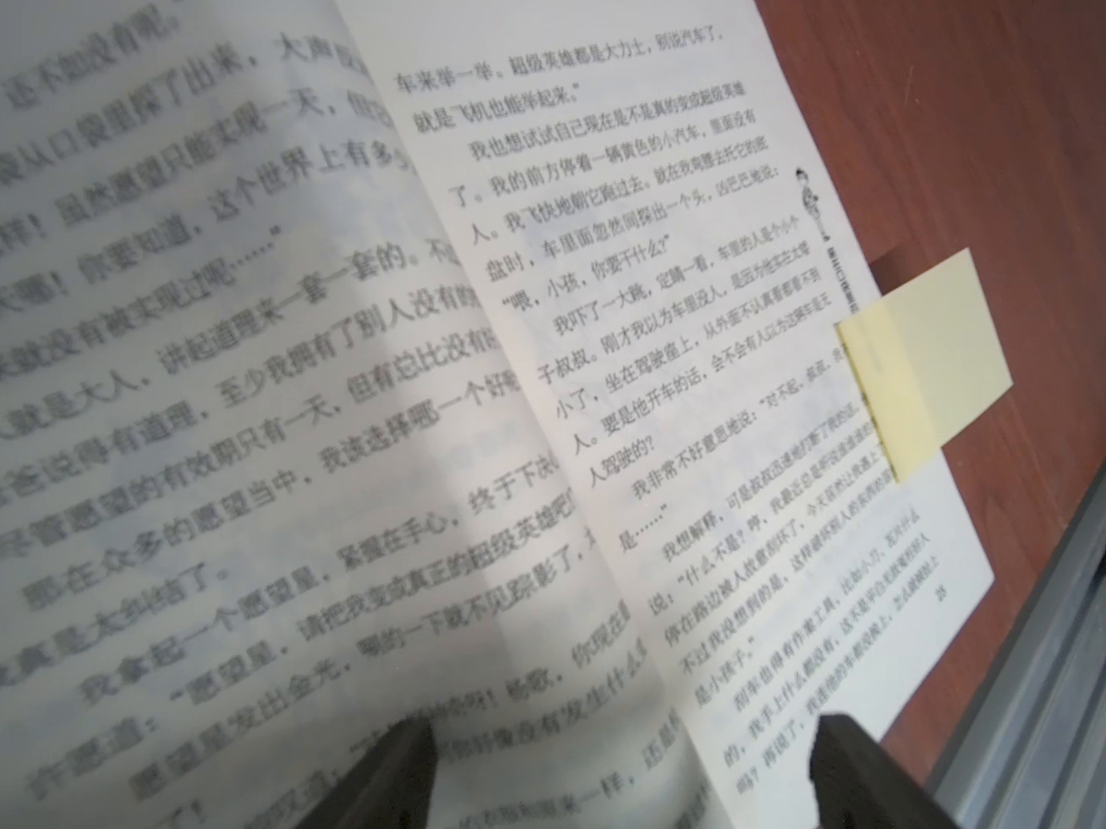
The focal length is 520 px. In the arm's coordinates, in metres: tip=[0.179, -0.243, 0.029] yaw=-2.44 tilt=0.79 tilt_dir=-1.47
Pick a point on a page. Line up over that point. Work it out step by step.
Page: at (245, 539)
Going straight down, the gripper lands at: (578, 691)
Gap right in the picture ≈ -0.064 m
Gap up in the picture ≈ 0.032 m
Picture right, in the arm's axes = (cos(yaw), sin(yaw)) = (cos(-2.44), sin(-2.44)) = (-0.764, -0.645)
Picture up, in the arm's axes = (-sin(yaw), cos(yaw)) = (0.645, -0.764)
Move = gap right × picture right + gap up × picture up = -0.064 × (-0.764, -0.645) + 0.032 × (0.645, -0.764) = (0.070, 0.017) m
Goal = tip + move = (0.179, -0.243) + (0.070, 0.017) = (0.249, -0.226) m
Length of the move = √(0.070² + 0.017²) = 0.072 m
Lined up before moving (within 0.02 m)? 0.072 ≥ 0.02, so no
